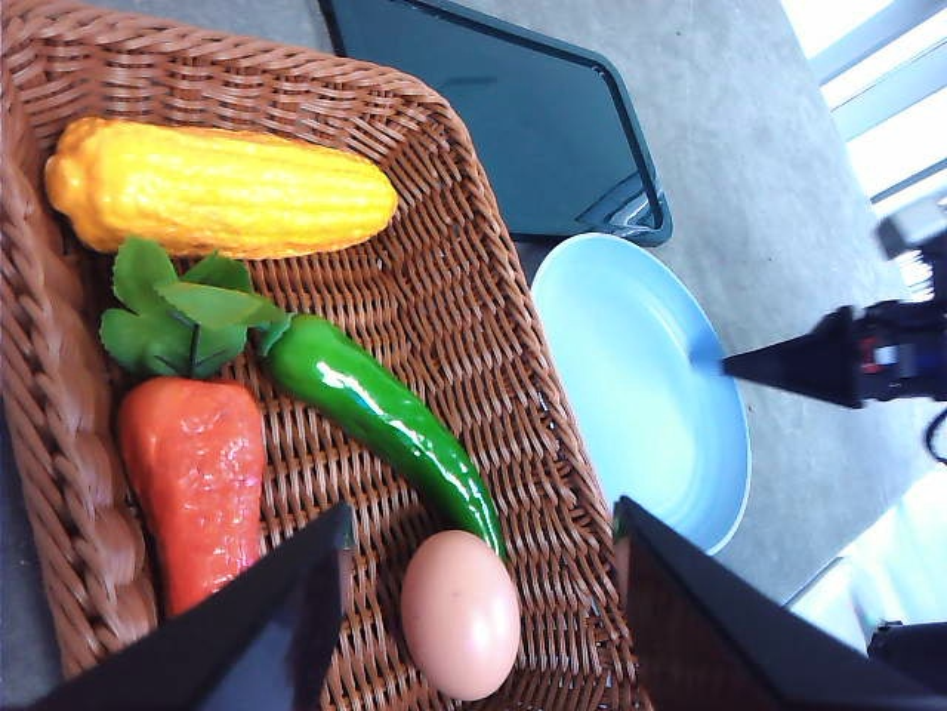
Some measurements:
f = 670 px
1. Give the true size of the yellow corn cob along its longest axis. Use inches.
Roughly 5.2 in.
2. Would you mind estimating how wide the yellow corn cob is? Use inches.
Roughly 1.7 in.
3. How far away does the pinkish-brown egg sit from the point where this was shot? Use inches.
Roughly 9.4 in.
